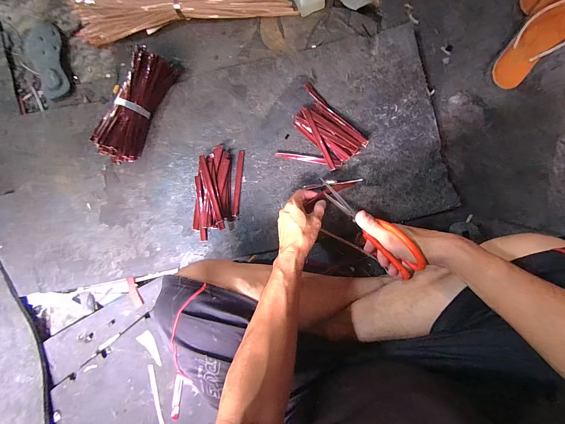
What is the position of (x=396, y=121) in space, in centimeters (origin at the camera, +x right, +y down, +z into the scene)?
(23.9, -19.1, 52.5)

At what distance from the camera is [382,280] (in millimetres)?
480

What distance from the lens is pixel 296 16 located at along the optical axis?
601 millimetres

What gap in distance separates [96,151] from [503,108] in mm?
911

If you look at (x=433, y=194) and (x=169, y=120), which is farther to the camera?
(x=169, y=120)

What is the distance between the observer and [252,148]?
1.833ft

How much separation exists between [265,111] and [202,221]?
27.9 cm

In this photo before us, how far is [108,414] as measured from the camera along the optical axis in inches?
20.77

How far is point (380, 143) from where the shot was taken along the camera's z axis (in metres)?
0.527

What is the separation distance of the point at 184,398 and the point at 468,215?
70.2 centimetres

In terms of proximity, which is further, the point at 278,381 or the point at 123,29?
the point at 123,29

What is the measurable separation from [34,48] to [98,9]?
22.4cm

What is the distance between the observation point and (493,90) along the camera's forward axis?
527mm

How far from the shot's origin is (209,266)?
394 mm

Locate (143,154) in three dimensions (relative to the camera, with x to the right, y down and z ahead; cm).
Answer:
(-32.0, -13.2, 57.5)

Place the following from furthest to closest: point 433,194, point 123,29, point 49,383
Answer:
point 123,29 → point 49,383 → point 433,194

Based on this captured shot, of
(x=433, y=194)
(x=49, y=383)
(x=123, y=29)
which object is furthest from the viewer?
(x=123, y=29)

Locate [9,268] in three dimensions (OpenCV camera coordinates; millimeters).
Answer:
(-636, 131, 583)

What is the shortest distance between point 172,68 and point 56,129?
1.019 ft

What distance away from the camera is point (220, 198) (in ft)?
1.758

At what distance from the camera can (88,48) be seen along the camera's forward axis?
2.140ft

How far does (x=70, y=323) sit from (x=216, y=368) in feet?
1.538
